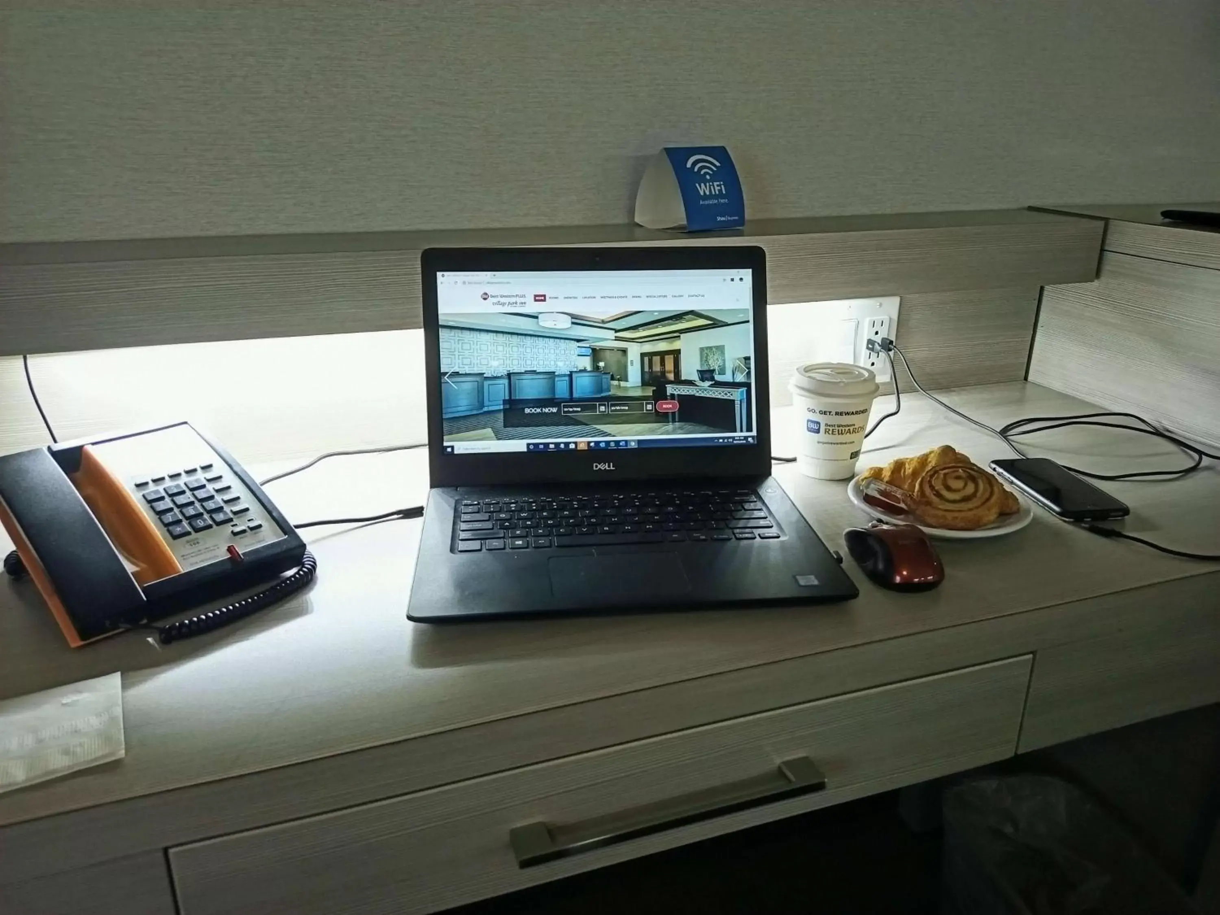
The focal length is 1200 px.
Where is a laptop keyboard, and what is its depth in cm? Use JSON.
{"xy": [610, 519], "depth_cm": 100.8}
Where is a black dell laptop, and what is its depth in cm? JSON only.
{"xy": [605, 436], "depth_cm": 106.8}
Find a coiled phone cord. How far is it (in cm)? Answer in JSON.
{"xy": [234, 609], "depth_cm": 90.4}
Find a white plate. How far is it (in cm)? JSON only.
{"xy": [940, 531], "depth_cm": 100.2}
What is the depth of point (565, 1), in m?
1.12
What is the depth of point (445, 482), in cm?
105.9
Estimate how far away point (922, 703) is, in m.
0.92
